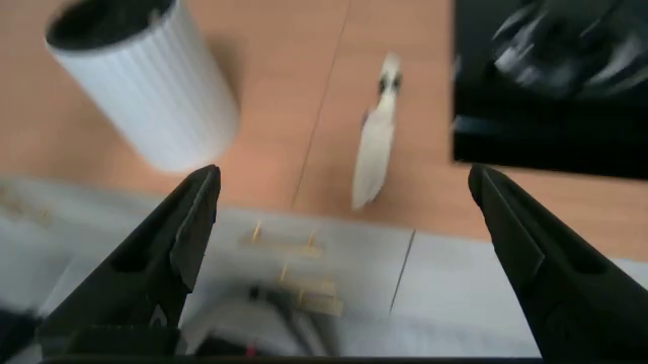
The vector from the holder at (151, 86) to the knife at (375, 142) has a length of 27 centimeters.
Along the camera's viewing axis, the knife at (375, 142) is 44 centimeters out.
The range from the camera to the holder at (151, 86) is 36 centimeters.
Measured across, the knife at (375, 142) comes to 4 centimeters.
